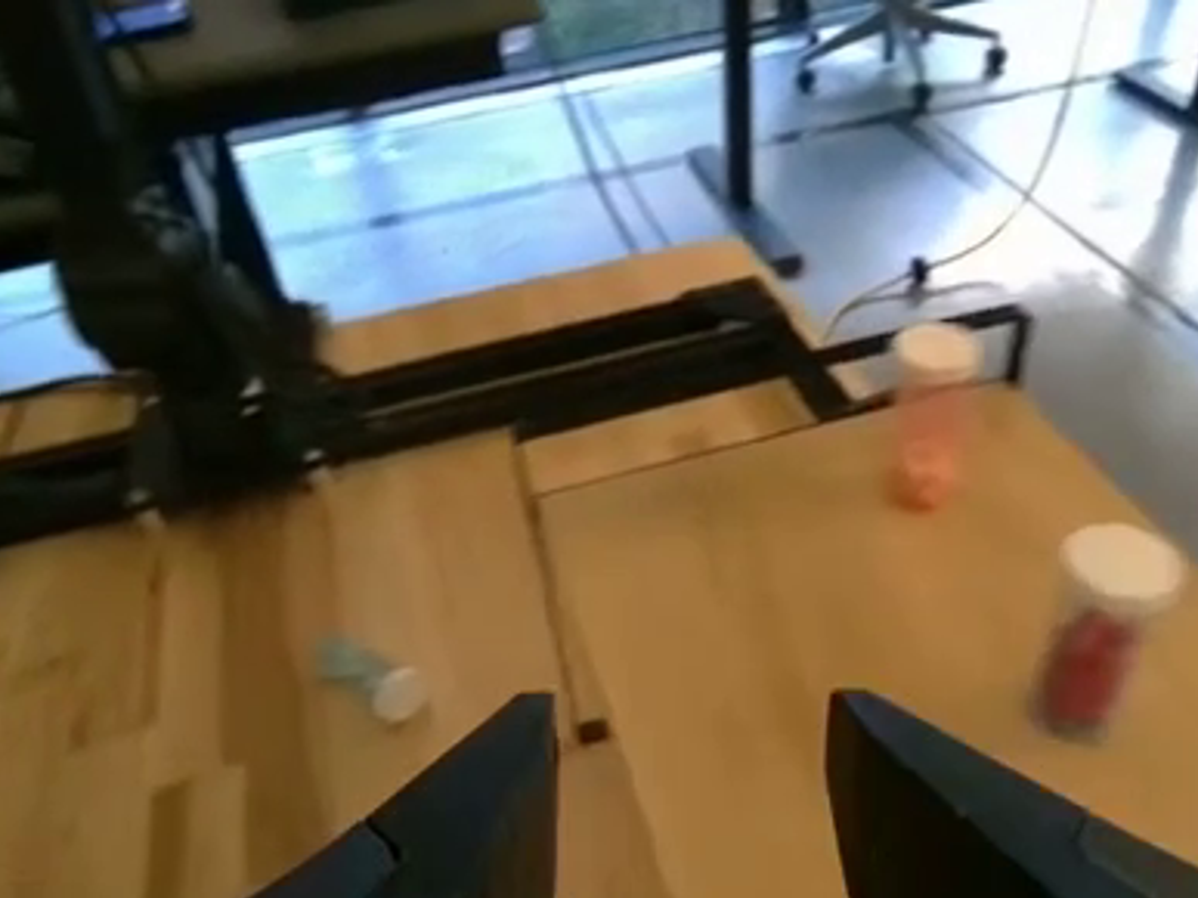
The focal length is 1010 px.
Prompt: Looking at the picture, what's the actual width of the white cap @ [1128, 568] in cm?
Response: 2.8 centimetres

